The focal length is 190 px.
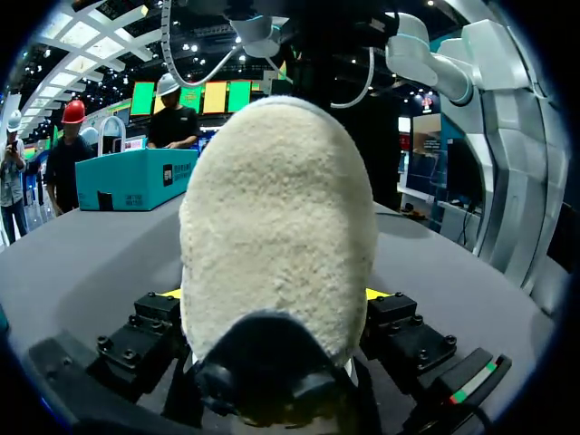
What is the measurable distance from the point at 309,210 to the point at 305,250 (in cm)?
1.1

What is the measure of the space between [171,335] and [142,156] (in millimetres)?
407

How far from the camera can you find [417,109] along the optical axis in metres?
3.220

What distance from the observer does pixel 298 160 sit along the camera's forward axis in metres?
0.053

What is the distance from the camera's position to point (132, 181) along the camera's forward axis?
1.066 feet

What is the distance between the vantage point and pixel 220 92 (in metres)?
4.370

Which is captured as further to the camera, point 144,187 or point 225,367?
point 144,187

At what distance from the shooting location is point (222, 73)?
4.060 m

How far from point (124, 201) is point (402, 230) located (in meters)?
0.602

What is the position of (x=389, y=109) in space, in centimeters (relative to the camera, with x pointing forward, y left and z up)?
(203.7, -144.3, 147.9)

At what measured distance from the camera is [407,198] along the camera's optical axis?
12.459ft

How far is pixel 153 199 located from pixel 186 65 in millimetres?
6054

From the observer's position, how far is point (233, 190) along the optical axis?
2.07 inches

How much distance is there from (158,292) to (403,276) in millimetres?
245

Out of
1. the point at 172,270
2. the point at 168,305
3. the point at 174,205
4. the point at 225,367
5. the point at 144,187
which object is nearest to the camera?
the point at 225,367

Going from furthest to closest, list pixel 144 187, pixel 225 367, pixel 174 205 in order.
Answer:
pixel 174 205 > pixel 144 187 > pixel 225 367

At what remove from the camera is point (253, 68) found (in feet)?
13.644

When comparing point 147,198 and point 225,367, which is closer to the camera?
point 225,367

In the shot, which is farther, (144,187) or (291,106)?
(144,187)

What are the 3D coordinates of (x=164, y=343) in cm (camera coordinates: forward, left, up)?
(4.8, 4.3, -4.5)

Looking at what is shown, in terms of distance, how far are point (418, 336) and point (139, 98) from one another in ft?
20.792

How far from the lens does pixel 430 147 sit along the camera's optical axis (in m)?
3.086

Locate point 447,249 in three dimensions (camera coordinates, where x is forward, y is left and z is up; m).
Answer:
(0.231, -0.273, -0.055)
